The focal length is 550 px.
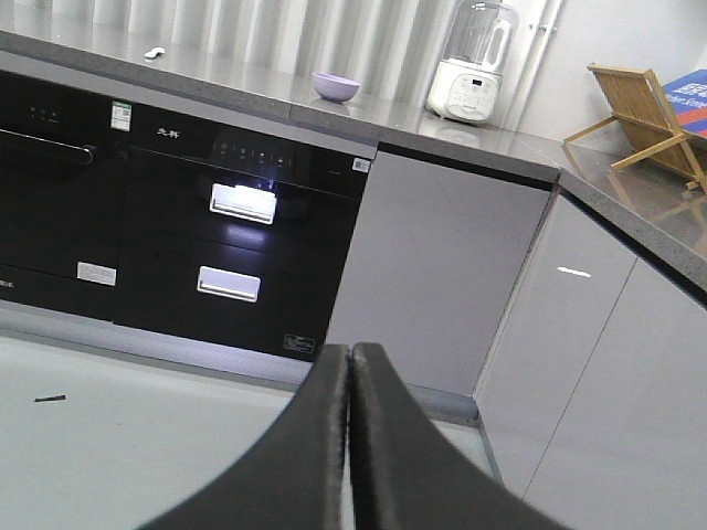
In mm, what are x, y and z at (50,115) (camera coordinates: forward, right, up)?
(1347, -738, 329)

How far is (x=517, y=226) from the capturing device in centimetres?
146.6

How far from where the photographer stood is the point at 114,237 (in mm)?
1475

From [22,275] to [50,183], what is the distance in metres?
0.29

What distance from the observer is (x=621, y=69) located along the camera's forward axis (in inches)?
64.77

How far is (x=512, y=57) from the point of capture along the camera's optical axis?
6.208 feet

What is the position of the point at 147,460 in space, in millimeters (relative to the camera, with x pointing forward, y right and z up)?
(1298, -482, -494)

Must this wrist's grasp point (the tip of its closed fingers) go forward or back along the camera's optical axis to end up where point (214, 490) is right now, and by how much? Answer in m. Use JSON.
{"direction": "back", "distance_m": 0.054}

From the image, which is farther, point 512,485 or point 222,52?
point 222,52

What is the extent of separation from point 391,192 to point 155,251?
656 millimetres

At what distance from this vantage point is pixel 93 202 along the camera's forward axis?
4.705 ft

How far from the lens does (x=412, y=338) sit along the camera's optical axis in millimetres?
1603

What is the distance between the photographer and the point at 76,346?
1.62 m

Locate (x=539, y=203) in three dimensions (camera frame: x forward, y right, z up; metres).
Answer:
(1.440, 0.485, 0.122)

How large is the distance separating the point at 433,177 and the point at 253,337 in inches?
27.25

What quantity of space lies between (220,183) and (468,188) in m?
0.64

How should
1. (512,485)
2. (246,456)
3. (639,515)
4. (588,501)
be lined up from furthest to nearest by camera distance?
1. (512,485)
2. (588,501)
3. (639,515)
4. (246,456)

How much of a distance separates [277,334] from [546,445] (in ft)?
2.52

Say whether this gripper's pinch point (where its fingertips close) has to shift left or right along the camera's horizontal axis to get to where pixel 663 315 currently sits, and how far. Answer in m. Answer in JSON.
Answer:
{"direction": "right", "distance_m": 0.511}

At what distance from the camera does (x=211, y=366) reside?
1646 mm

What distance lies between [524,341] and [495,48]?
0.93 meters

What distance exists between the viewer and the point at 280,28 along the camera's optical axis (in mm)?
1903

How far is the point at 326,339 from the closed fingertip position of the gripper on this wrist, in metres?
1.51

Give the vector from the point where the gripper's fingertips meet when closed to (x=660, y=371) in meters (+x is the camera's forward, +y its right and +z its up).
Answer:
(0.776, 0.494, -0.166)

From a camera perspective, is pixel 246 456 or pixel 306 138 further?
pixel 306 138

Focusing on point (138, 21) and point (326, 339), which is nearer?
point (326, 339)

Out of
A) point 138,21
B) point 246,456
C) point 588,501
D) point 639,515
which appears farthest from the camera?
point 138,21
